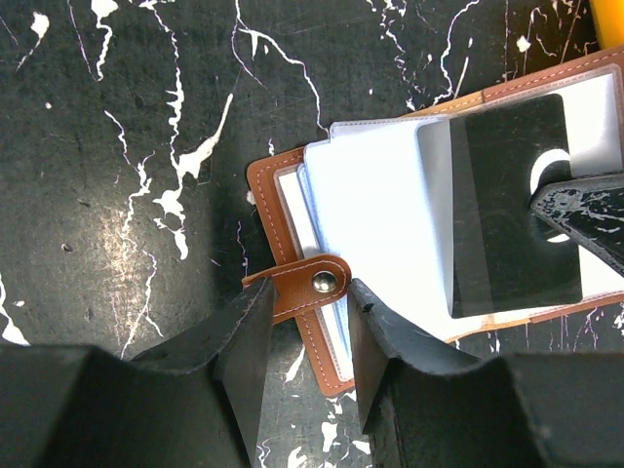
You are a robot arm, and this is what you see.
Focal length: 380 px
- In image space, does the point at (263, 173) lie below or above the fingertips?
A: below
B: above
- B
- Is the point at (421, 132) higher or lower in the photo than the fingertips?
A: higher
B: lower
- A
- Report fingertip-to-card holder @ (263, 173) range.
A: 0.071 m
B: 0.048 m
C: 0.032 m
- B
